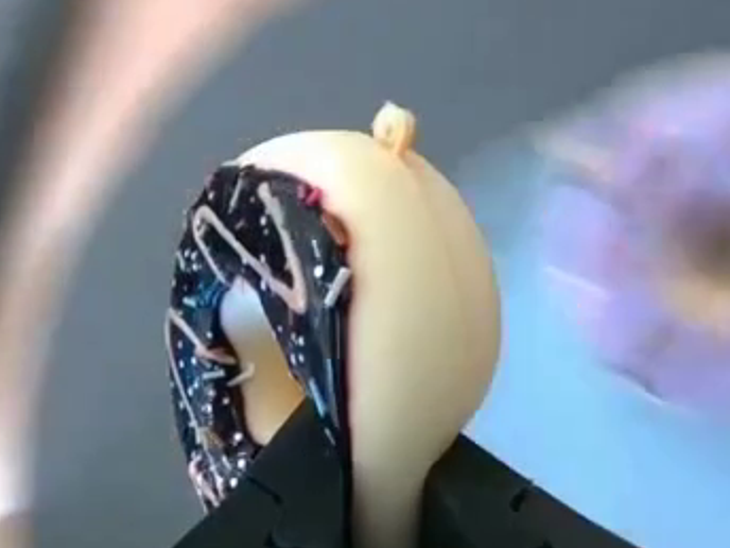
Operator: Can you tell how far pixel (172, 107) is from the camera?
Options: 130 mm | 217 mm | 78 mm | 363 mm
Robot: 363 mm
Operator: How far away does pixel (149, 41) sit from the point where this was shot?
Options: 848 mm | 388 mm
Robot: 388 mm
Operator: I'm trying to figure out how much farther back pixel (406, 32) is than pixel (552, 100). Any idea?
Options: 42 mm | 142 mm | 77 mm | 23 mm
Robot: 42 mm
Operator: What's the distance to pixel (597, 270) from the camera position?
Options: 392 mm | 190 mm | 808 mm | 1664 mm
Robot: 190 mm
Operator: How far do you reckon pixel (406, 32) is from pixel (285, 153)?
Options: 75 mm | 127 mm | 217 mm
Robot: 217 mm
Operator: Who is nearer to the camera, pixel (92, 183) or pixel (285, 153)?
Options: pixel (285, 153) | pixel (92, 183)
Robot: pixel (285, 153)
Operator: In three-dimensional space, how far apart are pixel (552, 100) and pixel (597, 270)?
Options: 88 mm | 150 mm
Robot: 88 mm
